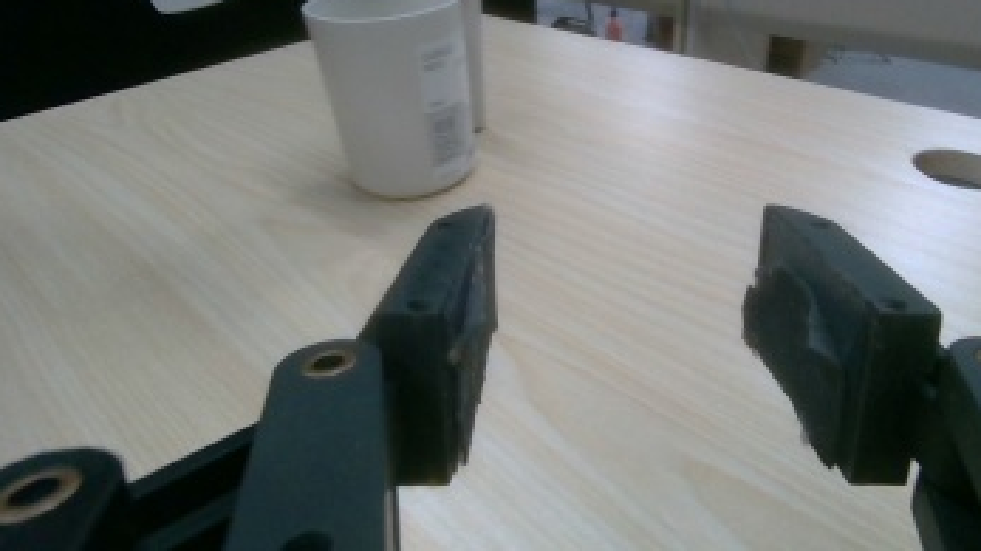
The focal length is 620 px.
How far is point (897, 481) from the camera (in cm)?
7.5
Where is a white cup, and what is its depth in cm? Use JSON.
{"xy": [385, 26], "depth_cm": 27.3}
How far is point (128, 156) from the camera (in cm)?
38.2
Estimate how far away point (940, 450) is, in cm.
6.8
